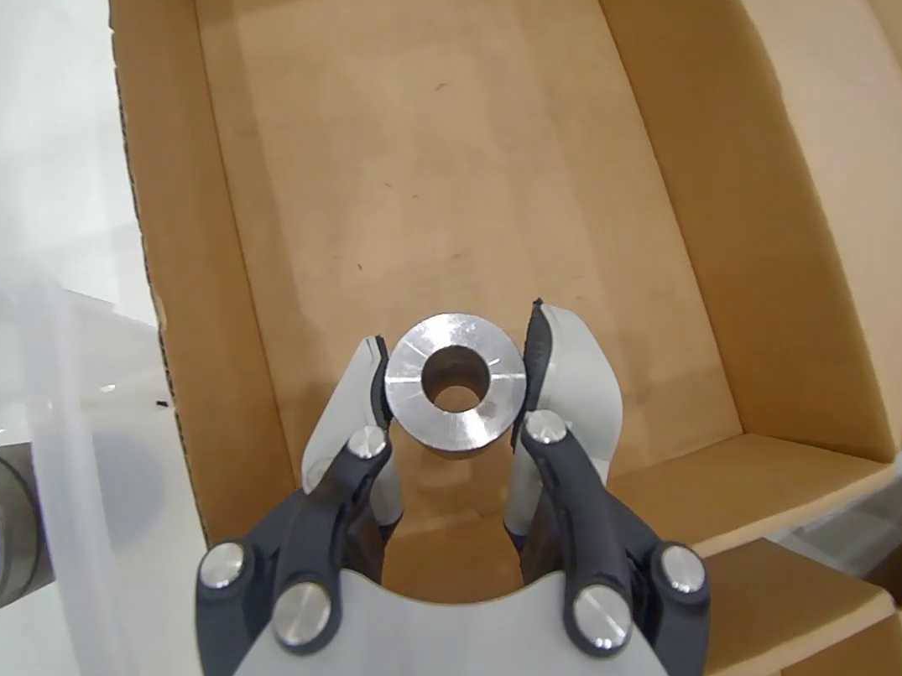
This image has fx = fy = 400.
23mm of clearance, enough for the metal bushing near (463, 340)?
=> no
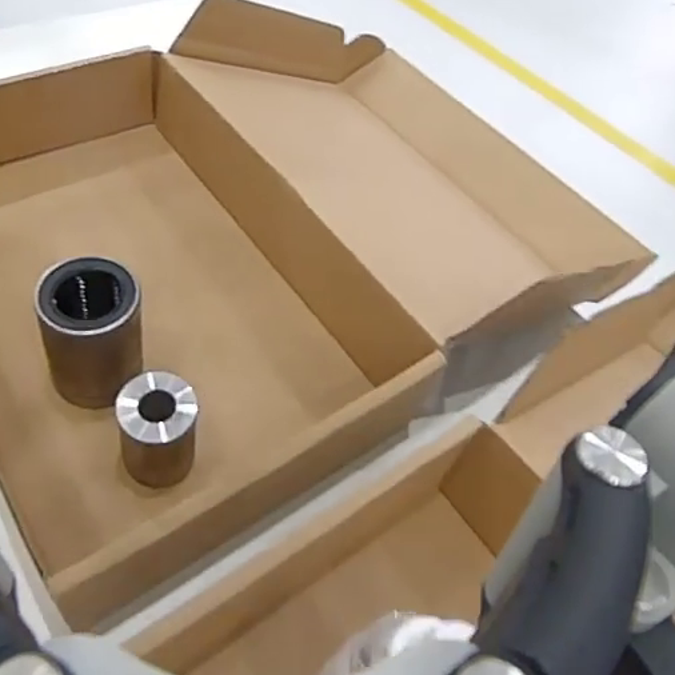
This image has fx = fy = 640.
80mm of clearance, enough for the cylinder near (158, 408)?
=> yes
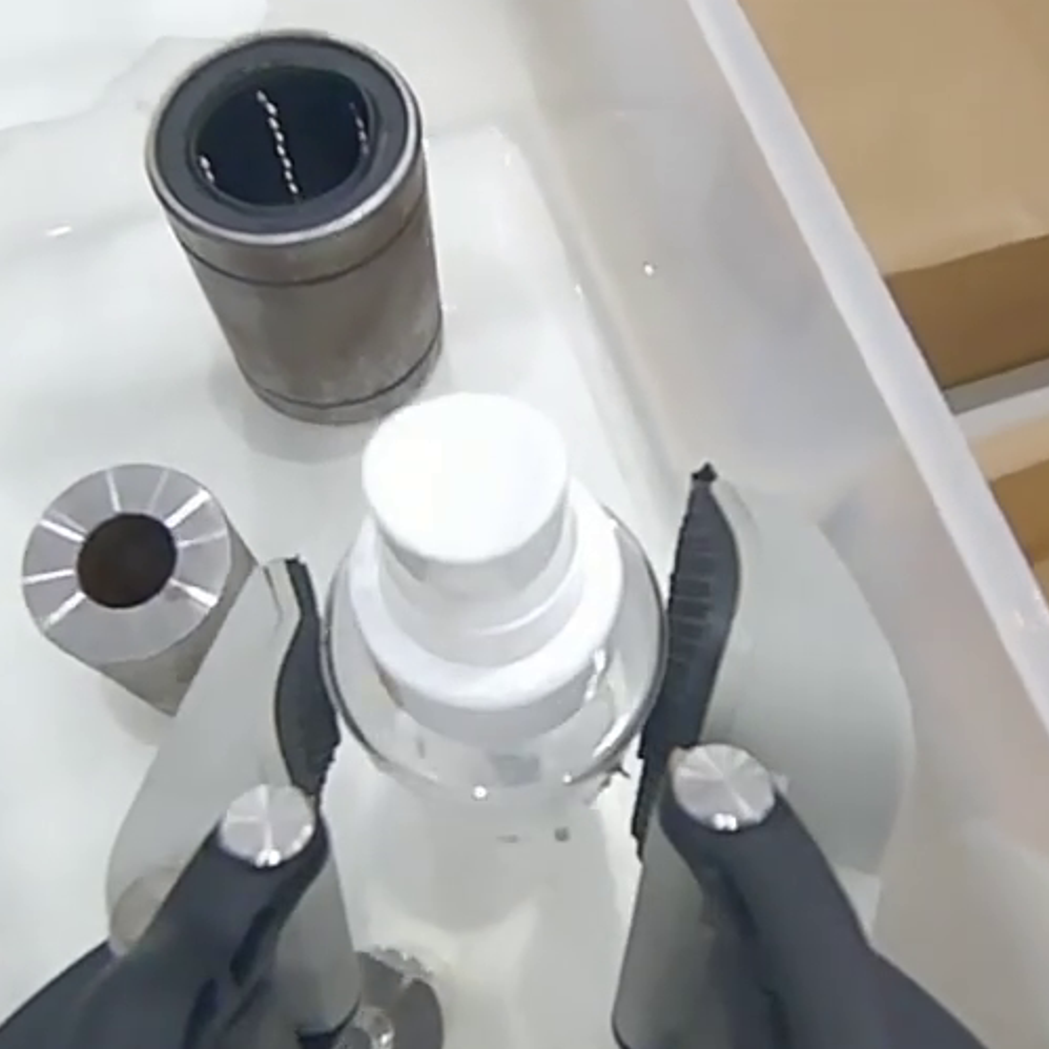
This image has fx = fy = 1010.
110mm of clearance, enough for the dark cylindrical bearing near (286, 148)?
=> yes
